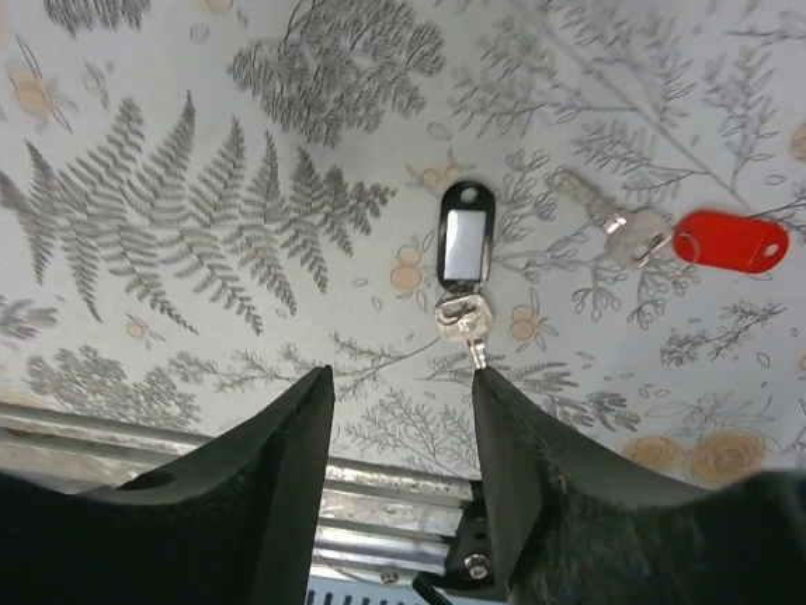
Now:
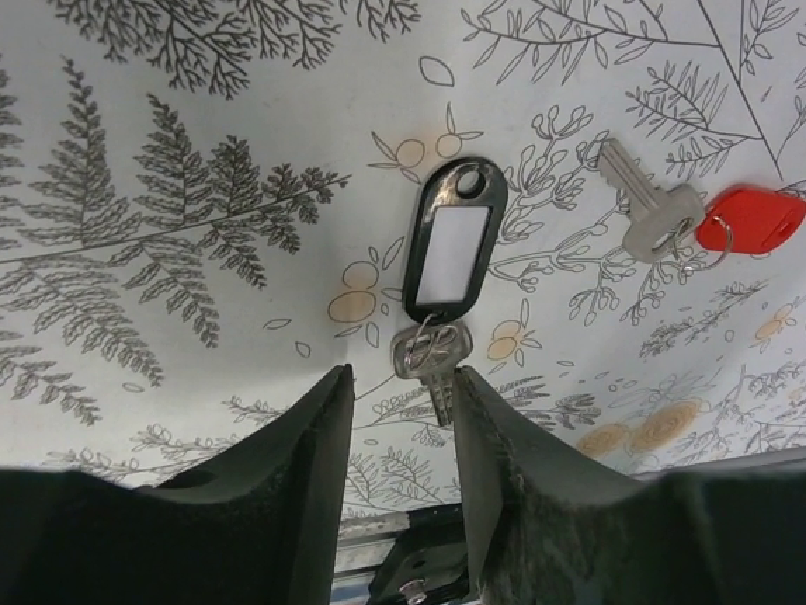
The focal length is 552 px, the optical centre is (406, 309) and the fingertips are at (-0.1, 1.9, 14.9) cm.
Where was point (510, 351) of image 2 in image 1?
[530, 334]
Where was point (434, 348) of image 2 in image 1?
[465, 317]
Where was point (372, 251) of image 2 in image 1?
[414, 239]
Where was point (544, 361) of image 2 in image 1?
[563, 349]
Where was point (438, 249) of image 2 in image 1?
[453, 239]
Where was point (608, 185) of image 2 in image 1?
[578, 204]
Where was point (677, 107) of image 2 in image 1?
[617, 150]
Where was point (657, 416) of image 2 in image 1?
[711, 441]
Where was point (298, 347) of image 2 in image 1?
[373, 302]
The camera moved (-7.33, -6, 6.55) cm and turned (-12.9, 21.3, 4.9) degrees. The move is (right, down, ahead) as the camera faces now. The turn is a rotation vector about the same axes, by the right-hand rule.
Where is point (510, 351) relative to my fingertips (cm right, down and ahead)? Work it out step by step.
Same point in image 1: (530, 334)
Lens distortion: small
Without the rotation = (530, 334) rotated by (12.9, -21.3, -4.9) degrees = (318, 206)
Shift in x = 318 − 510 = -192 px
Pixels from centre = 318 − 406 = -88 px
Depth = (focal length × move right − pixels from centre × move ahead) ÷ shift = (552 × (-7.33) − (-88) × 6.55) ÷ (-192) = (-4046.16 − (-576.4)) ÷ (-192) = -3469.76 ÷ (-192) = 18.1 cm
Right of the camera = (x − centre x) × depth ÷ focal length = (510 − 406) × 18.1 ÷ 552 = 3.4 cm
Down from the camera = (y − centre y) × depth ÷ focal length = (351 − 309) × 18.1 ÷ 552 = 1.4 cm
Offset = (right, down, depth) − fingertips = (3.4, 1.4, 18.1) − (-0.1, 1.9, 14.9) = (3.5, -0.5, 3.2) cm
Between the fingers? no
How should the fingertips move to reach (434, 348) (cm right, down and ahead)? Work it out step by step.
Same point in image 1: (465, 317)
Lens distortion: small
Without the rotation = (465, 317) rotated by (12.9, -21.3, -4.9) degrees = (249, 192)
Shift in x = 249 − 434 = -185 px
Pixels from centre = 249 − 406 = -157 px
Depth = (focal length × move right − pixels from centre × move ahead) ÷ shift = (552 × (-7.33) − (-157) × 6.55) ÷ (-185) = (-4046.16 − (-1028.35)) ÷ (-185) = -3017.81 ÷ (-185) = 16.3 cm
Right of the camera = (x − centre x) × depth ÷ focal length = (434 − 406) × 16.3 ÷ 552 = 0.8 cm
Down from the camera = (y − centre y) × depth ÷ focal length = (348 − 309) × 16.3 ÷ 552 = 1.2 cm
Offset = (right, down, depth) − fingertips = (0.8, 1.2, 16.3) − (-0.1, 1.9, 14.9) = (0.9, -0.7, 1.4) cm
Between the fingers? maybe
